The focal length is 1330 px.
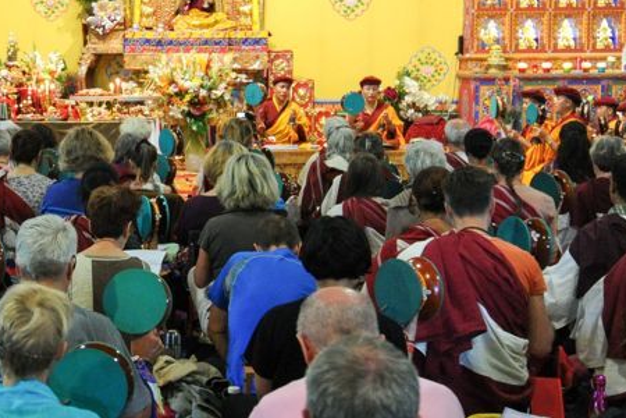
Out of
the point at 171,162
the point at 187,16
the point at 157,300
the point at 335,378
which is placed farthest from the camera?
the point at 187,16

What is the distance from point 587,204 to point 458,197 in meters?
3.03

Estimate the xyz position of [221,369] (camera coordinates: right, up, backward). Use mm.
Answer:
(-435, -768, -6357)

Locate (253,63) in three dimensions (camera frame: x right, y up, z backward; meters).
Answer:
(-0.74, 1.83, -16.78)

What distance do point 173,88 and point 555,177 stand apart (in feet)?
16.3

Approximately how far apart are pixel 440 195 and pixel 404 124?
8.32 meters

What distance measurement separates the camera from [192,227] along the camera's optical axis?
7.24 meters

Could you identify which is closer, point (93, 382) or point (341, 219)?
point (93, 382)

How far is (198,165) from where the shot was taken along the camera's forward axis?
42.4 ft

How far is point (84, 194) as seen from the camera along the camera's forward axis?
6621 millimetres

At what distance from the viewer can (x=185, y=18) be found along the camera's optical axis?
17.2 meters

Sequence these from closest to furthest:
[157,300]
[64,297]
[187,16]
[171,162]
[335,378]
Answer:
1. [335,378]
2. [64,297]
3. [157,300]
4. [171,162]
5. [187,16]

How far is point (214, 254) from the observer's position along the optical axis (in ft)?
19.2

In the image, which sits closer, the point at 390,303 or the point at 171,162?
the point at 390,303

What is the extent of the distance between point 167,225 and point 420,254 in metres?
2.59

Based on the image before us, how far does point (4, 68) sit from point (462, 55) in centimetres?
584

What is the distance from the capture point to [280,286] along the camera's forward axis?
4.71m

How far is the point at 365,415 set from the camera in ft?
7.53

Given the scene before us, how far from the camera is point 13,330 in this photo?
3110 millimetres

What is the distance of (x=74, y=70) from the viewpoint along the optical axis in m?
17.7

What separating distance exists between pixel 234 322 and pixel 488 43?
1308 cm

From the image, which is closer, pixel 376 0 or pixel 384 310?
pixel 384 310

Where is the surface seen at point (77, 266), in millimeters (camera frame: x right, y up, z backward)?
(-925, -228, -5178)
